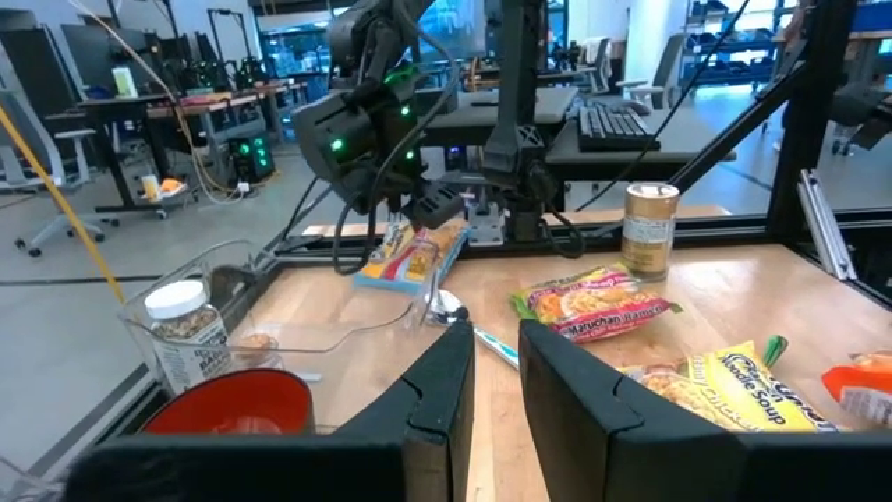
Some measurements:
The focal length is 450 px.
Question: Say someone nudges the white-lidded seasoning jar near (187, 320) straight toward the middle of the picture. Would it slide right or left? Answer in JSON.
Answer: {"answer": "right"}

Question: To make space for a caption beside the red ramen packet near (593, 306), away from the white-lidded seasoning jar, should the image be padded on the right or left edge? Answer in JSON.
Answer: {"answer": "right"}

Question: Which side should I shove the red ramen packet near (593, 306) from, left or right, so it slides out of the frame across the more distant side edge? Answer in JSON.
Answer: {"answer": "right"}

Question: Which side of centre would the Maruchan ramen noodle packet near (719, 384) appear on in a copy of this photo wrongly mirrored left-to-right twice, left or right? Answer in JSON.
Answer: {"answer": "right"}

